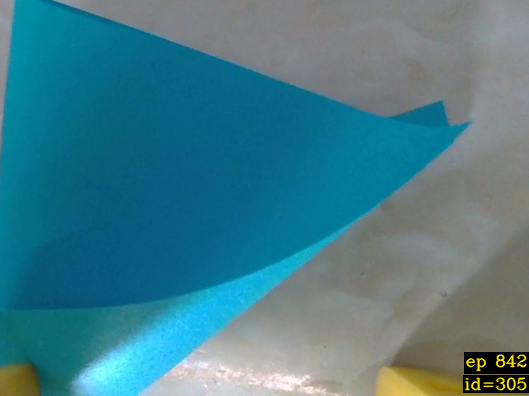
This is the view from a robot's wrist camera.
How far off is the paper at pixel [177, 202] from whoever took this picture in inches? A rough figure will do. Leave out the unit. 4
